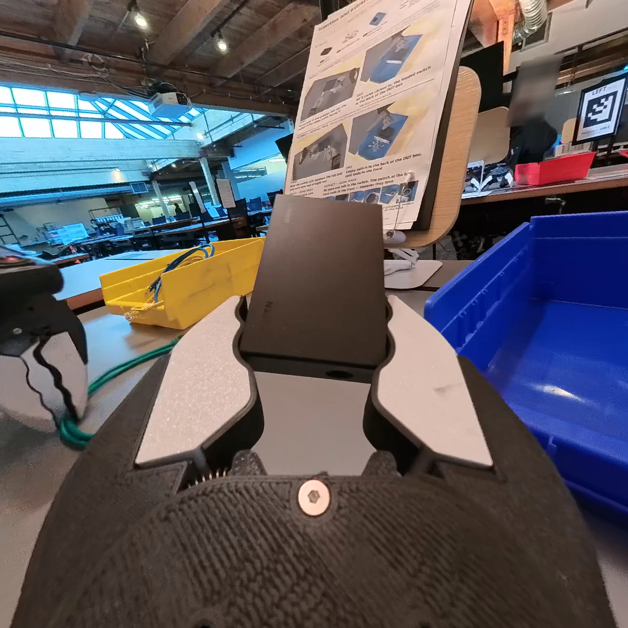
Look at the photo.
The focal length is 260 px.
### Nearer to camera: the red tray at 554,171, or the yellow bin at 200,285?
yellow bin

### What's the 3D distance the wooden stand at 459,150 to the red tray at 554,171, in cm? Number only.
139.3

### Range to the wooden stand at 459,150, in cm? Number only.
33.8

